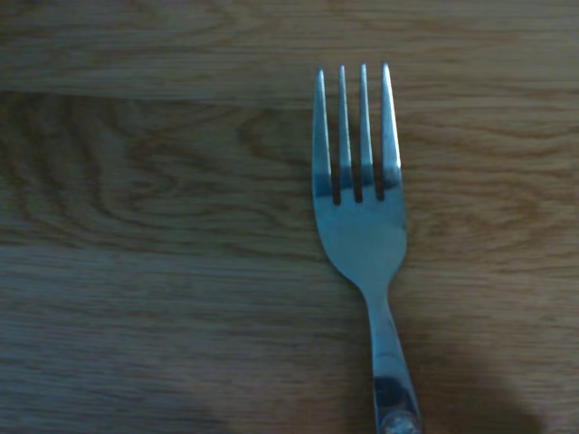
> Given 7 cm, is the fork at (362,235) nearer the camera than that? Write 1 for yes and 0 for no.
0
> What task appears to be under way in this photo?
Approaching a fork, possibly to pick it up
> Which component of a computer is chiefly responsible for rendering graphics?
The graphics processing unit (GPU)
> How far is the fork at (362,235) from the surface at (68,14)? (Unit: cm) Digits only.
12.5
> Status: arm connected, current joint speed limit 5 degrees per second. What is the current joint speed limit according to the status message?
The current joint speed limit is 5 degrees per second.
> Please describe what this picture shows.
A silvery metal fork with four tines lies on a wooden surface with visible grain, with the end of its handle out of view.
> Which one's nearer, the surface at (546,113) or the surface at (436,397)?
surface at (436,397)
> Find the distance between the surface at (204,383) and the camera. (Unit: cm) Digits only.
15.3
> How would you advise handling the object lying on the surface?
Grasp the fork by its handle or neck, keeping clear of the pointed tines.
